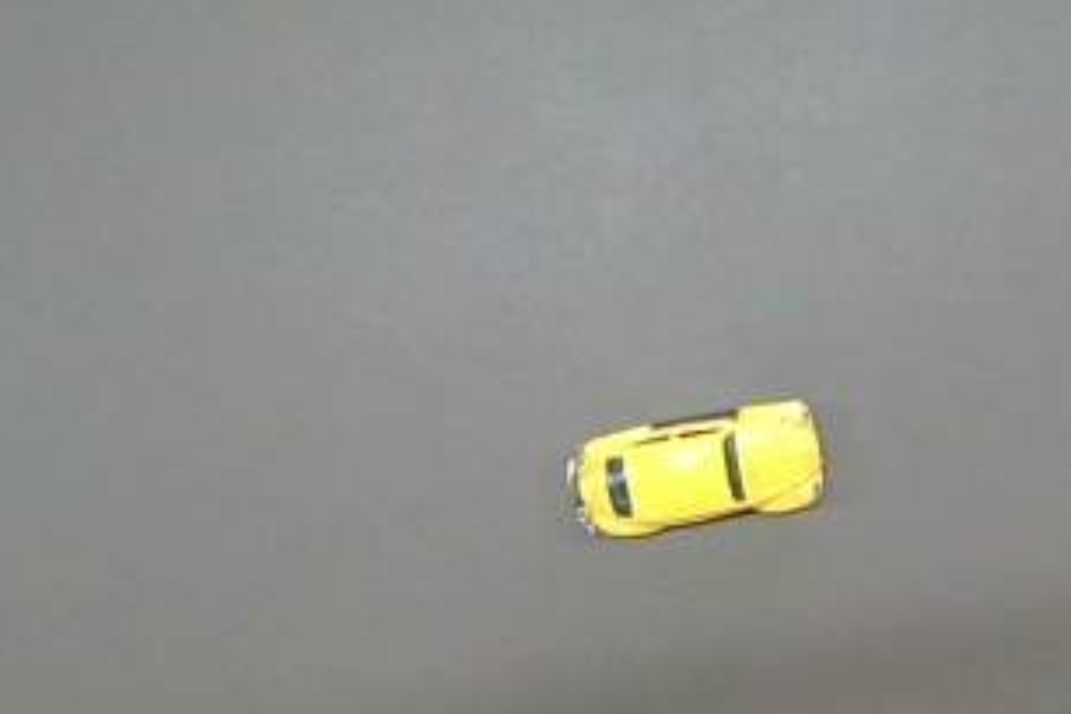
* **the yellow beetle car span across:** 44 millimeters
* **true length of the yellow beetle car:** 109 millimeters
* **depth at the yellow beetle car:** 580 millimeters
